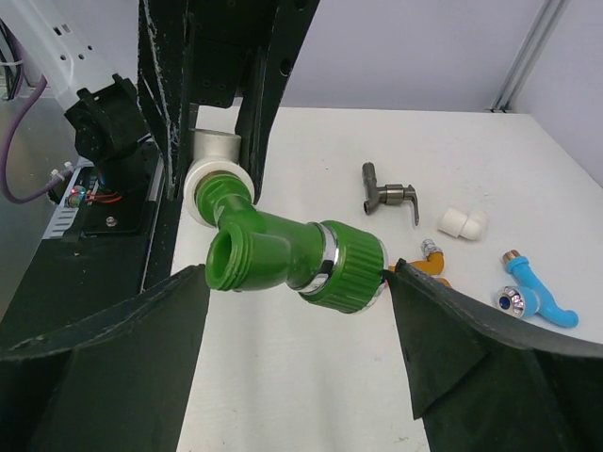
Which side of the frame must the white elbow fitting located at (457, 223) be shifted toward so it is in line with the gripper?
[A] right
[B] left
B
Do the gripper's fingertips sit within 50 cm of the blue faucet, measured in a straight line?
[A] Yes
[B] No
A
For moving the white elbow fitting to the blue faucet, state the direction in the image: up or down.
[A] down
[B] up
A
